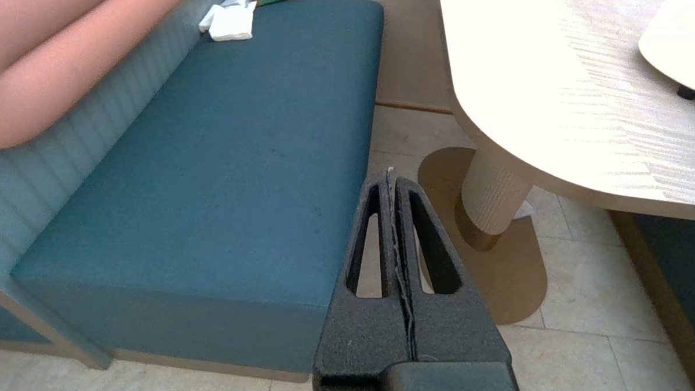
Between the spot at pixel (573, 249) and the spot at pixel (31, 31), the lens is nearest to the spot at pixel (31, 31).
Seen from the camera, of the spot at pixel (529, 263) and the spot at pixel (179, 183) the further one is the spot at pixel (529, 263).
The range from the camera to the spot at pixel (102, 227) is 64.8 centimeters.
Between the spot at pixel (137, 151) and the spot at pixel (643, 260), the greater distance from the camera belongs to the spot at pixel (643, 260).
